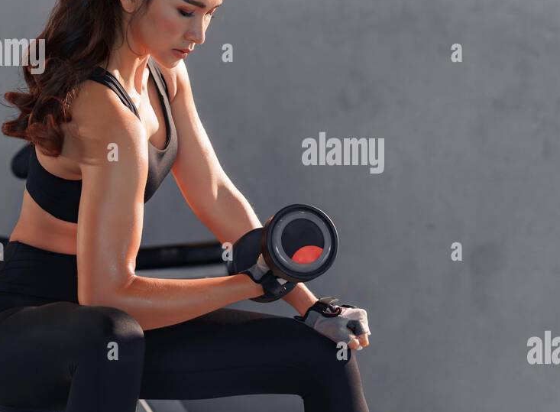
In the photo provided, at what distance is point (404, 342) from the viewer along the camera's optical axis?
3.49 m

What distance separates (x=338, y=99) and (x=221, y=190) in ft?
5.75

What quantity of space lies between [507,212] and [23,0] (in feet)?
6.15

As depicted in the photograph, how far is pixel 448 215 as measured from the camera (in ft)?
11.4

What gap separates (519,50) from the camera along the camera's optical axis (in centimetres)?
343

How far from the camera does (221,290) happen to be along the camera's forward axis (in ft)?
4.90

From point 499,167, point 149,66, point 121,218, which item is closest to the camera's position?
point 121,218

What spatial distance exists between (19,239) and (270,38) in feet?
6.63

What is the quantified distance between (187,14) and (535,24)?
2.14m

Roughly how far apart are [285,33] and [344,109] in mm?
343

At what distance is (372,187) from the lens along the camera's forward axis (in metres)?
3.50

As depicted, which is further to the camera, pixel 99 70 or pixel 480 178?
pixel 480 178

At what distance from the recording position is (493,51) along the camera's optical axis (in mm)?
3441

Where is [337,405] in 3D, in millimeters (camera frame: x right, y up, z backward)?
(84, -293, -1467)

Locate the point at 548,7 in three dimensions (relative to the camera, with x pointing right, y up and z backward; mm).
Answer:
(935, 693, -3413)

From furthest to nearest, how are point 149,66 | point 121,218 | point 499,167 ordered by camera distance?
point 499,167 > point 149,66 > point 121,218

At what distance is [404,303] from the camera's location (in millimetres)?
3488

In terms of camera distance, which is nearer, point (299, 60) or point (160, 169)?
point (160, 169)

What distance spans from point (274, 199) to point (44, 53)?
197cm

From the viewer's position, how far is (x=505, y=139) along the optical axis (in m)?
3.44

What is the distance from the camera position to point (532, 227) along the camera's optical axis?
11.3 ft

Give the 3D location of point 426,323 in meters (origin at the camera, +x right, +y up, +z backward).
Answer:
(0.52, -0.41, -3.48)

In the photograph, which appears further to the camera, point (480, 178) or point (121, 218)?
point (480, 178)
